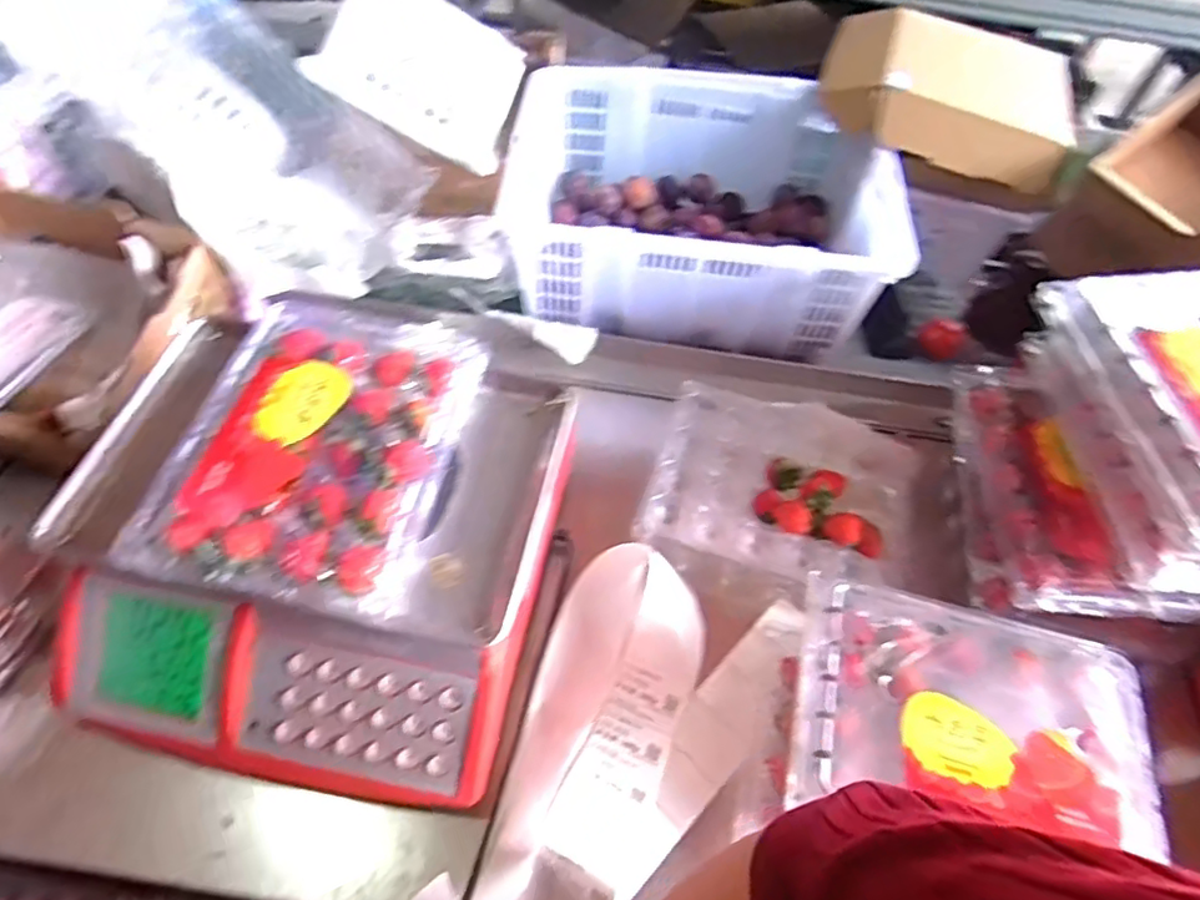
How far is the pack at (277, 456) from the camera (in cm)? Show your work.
Opposite edges: (343, 307), (253, 595)
Physical size ≈ 21.6 cm
Apparent size = √((343 - 253)² + (595 - 307)²) = 302 px
Focal length ≈ 710 px
Depth = focal length · physical size / apparent size = 710 · 21.6 / 302 = 50.8 cm
